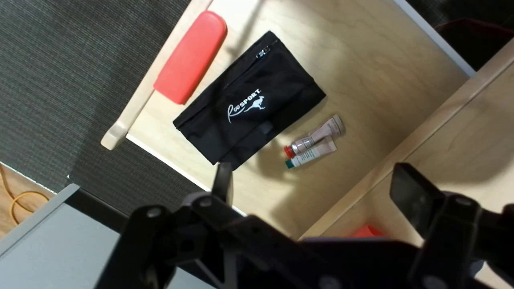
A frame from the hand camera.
Q: What's the camera's distance to the sliding tray? Use inches.
A: 14.0
Q: Longest side of the black case — how long? Use inches.
A: 6.6
Q: What does the black case measure across? Use inches.
A: 4.1
Q: Say how far the black case at [257, 117] is from the sliding tray at [373, 88]. Use inches.
A: 5.7
